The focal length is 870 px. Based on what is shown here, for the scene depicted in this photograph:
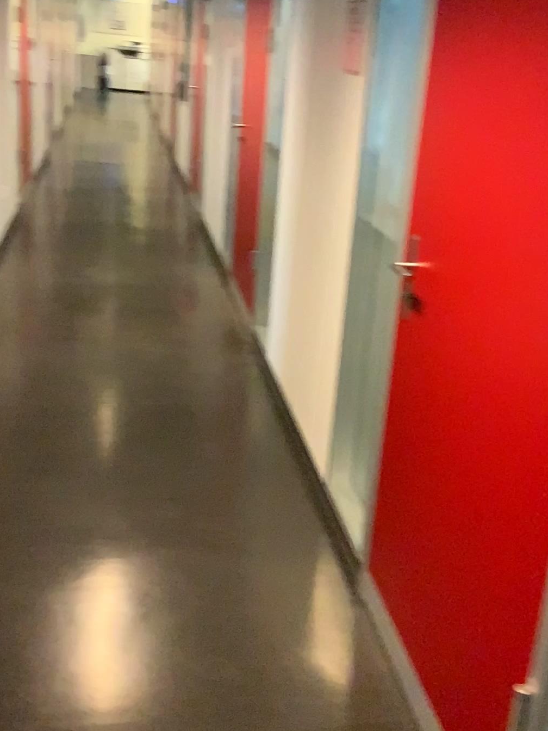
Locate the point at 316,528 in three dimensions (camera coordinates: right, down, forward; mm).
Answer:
(143, 549, 2980)

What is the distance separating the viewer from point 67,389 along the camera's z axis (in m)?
3.90

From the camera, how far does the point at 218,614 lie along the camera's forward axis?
253 cm

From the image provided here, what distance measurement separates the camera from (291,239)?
332 cm

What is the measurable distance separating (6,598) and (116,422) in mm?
1188

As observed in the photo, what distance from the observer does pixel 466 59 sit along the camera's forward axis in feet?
5.75

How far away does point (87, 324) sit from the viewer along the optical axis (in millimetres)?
4710

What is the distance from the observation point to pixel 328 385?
11.0ft

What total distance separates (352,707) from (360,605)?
0.39m

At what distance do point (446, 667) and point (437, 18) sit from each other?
4.81 ft

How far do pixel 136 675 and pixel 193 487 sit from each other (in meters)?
0.98

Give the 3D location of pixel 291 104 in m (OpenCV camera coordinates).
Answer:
(0.07, -1.01, 3.30)

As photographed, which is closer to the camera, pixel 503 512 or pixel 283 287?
pixel 503 512

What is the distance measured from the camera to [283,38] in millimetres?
3412

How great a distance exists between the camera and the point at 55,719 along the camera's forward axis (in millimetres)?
2119

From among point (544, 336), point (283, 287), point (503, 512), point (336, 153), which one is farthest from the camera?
point (283, 287)

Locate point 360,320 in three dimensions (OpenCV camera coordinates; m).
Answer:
(0.27, -0.14, 2.69)

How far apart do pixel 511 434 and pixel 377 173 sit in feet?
3.65

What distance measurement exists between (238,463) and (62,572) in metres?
0.91

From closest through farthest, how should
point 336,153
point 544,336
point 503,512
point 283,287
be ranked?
point 544,336
point 503,512
point 336,153
point 283,287

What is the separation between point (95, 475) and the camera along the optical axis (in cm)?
321

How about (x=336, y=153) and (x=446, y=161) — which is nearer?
(x=446, y=161)
